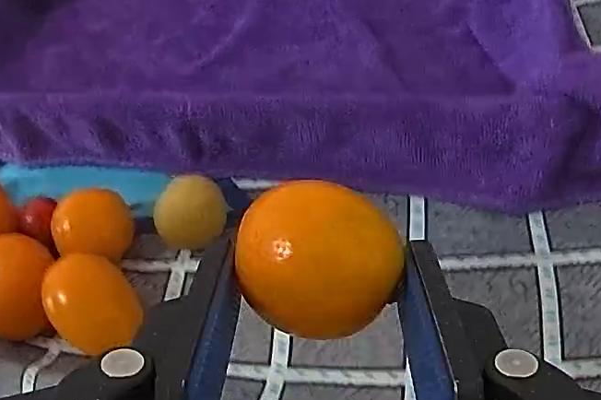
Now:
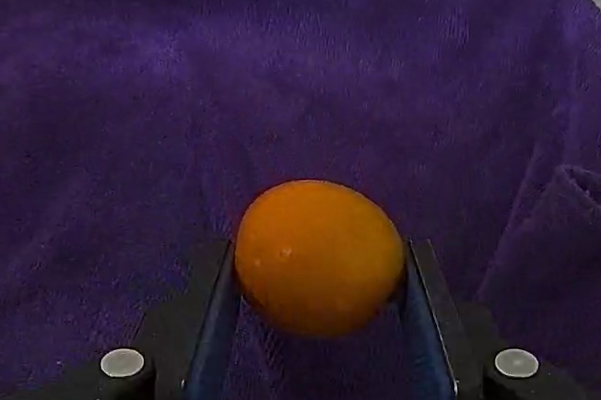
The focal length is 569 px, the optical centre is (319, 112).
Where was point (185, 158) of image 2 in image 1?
out of view
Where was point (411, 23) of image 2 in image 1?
out of view
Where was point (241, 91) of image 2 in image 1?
out of view
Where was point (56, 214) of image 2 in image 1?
[238, 24]
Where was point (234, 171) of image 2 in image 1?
out of view
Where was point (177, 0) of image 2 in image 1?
out of view
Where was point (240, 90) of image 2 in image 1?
out of view
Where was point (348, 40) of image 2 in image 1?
out of view
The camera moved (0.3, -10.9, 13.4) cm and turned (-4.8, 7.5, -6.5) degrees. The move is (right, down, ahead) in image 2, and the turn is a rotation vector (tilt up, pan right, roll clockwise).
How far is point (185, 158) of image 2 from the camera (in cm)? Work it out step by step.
In image 1: out of view, so can't triangulate
Depth by eye ≈ 16.9 cm
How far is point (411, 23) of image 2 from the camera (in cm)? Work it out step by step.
In image 1: out of view, so can't triangulate
Depth by eye ≈ 19.6 cm
